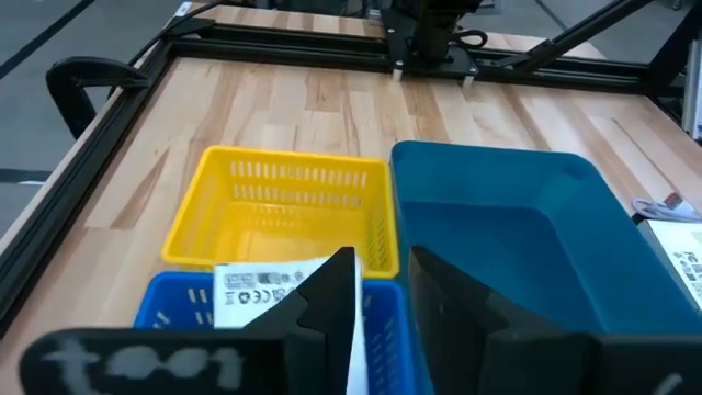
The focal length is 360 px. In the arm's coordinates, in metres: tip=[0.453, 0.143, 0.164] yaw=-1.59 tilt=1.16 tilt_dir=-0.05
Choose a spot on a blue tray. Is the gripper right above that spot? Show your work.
Blue tray: pixel (177, 303)
Going straight down, the gripper lands: below the image
Error right in the image ≈ -0.114 m
Error up in the image ≈ 0.051 m
Image right, in the arm's axes = (cos(yaw), sin(yaw)) = (cos(-1.59), sin(-1.59)) = (-0.019, -1.000)
Image up, in the arm's axes = (-sin(yaw), cos(yaw)) = (1.000, -0.019)
Move = error right · image right + error up · image up = -0.114 · (-0.019, -1.000) + 0.051 · (1.000, -0.019) = (0.053, 0.113) m
Target = tip + move = (0.453, 0.143) + (0.053, 0.113) = (0.506, 0.256) m
Length of the move = √(0.053² + 0.113²) = 0.125 m
Lined up (within 0.02 m)? 0.125 ≥ 0.02, so no
